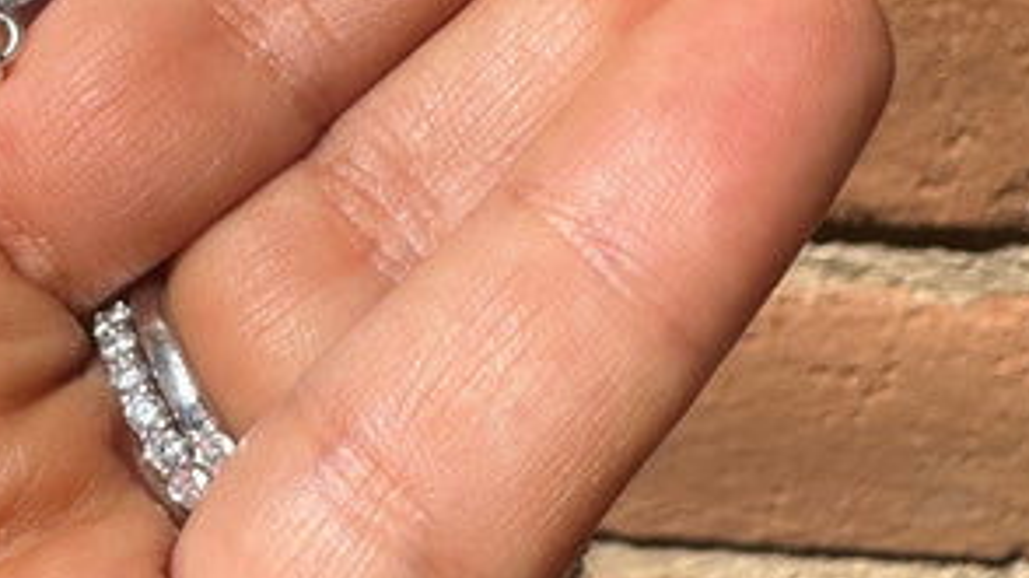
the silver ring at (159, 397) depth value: 19.1 cm
